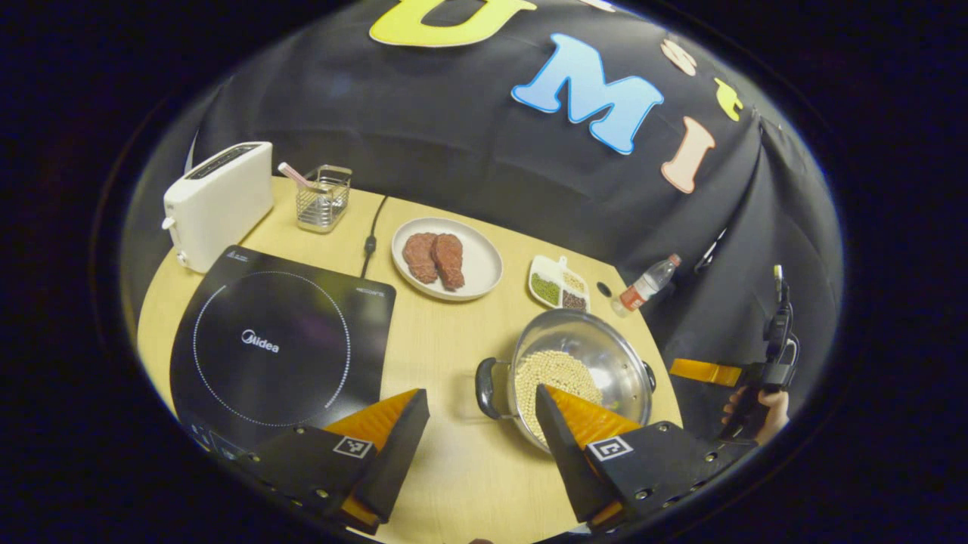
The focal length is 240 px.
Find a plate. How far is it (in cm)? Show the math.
Position in the image: (482, 269)
Edge pixels: (394, 236), (498, 282)
Size in pixels = sqrt((498 - 394)**2 + (282 - 236)**2) = 114 px
Real size ~ 21.9 cm
Depth = focal length * real size / size in pixels = 240 * 21.9 / 114 = 46.1 cm
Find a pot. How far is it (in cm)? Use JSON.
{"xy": [569, 331], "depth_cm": 37.4}
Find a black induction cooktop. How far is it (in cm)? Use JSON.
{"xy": [283, 329], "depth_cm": 19.4}
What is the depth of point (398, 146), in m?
0.463
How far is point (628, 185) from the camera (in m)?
0.582
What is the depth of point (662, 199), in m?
0.613
